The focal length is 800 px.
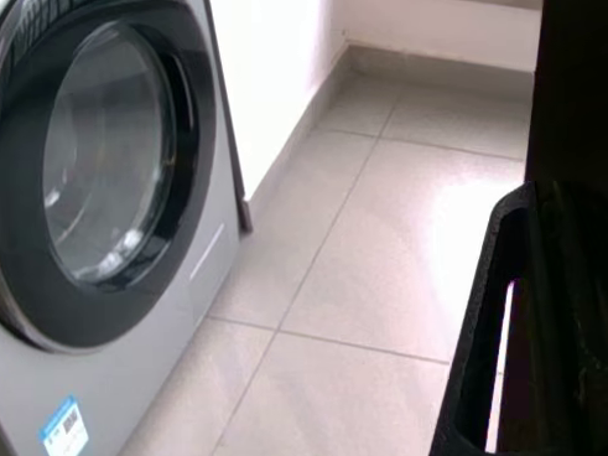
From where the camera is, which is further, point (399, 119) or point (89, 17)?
point (399, 119)

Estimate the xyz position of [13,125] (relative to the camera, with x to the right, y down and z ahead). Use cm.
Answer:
(-29.3, -10.6, 91.5)

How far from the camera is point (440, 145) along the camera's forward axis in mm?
1687

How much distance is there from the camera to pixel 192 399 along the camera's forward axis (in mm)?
1329

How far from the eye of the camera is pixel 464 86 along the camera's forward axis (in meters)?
1.813

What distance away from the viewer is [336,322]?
4.583 ft

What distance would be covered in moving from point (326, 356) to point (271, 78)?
0.567m

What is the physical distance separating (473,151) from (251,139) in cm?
46.2

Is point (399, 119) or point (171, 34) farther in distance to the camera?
point (399, 119)

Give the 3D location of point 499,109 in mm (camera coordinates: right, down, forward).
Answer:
(440, -269, 1746)

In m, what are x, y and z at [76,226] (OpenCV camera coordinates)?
(-0.265, -0.002, 1.047)

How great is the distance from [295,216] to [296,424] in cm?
46.9

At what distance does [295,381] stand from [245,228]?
0.366 meters

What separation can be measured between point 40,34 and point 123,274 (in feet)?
1.131

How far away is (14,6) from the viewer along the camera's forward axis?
35.00 inches

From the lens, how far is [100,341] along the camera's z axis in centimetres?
112.2

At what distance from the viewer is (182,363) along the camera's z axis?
54.44 inches

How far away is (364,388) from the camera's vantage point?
1.291 m

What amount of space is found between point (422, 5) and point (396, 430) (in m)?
0.999

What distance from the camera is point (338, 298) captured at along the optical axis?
4.716 feet

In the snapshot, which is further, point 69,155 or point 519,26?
point 519,26
